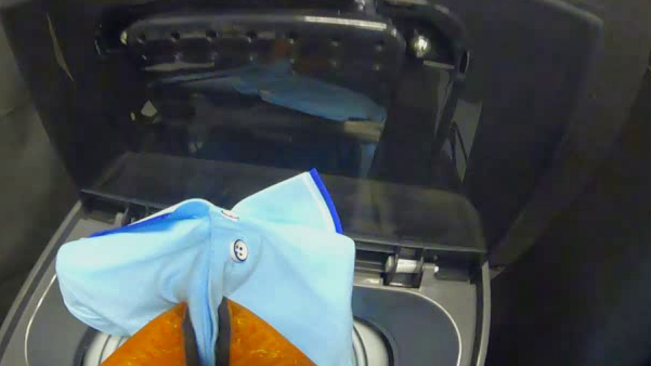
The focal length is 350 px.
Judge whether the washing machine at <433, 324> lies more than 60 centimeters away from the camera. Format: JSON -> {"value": false}
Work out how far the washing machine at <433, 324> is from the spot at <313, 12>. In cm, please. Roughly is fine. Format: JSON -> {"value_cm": 27}
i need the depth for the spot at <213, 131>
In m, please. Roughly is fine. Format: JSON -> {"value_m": 0.22}
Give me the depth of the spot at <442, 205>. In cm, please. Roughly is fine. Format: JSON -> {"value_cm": 25}
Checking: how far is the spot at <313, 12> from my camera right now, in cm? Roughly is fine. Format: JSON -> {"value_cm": 15}
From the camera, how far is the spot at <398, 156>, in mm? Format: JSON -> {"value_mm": 230}
